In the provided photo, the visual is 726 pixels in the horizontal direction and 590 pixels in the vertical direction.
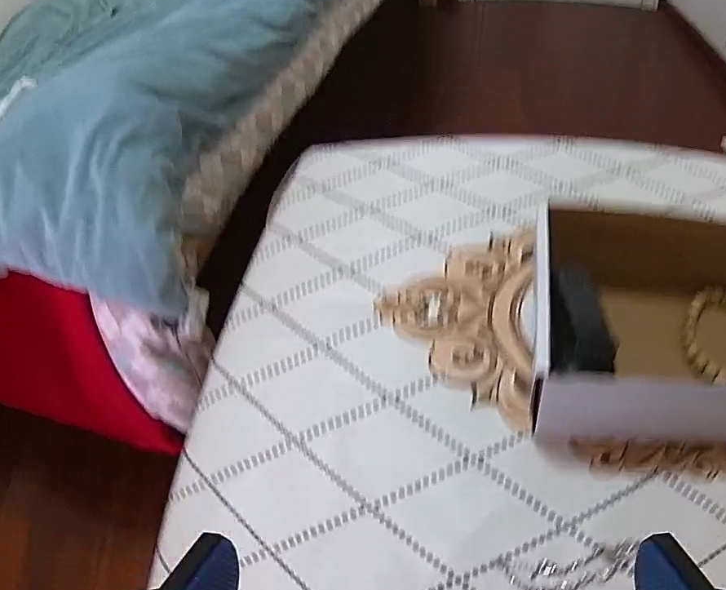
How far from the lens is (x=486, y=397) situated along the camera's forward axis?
0.909 ft

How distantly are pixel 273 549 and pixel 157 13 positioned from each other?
0.82 meters

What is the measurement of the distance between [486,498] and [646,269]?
0.586 feet

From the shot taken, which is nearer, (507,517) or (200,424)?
(507,517)

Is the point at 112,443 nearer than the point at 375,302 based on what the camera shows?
No

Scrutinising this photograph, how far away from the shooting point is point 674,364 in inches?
10.22

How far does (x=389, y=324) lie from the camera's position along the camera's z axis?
0.33 m

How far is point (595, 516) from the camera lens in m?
0.22

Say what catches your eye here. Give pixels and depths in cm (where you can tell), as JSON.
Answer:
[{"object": "silver chain", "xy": [565, 570]}, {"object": "patterned table", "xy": [349, 476], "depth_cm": 26.5}, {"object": "black band", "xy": [582, 325]}, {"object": "white cardboard box", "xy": [692, 337], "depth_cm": 26.4}, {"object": "blue duvet", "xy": [104, 117], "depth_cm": 38.4}]

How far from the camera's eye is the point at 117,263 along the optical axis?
1.257 feet

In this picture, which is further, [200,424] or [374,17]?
[374,17]

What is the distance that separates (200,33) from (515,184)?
415 mm

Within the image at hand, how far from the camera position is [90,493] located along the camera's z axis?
0.82 m

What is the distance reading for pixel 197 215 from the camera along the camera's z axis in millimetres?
516

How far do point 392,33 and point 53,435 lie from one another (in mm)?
1799

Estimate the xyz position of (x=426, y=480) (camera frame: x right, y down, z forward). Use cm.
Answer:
(3.3, 9.9, 25.3)

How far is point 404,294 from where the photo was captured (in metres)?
0.34

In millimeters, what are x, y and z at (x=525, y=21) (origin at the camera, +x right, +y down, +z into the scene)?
(604, -1156, 1765)
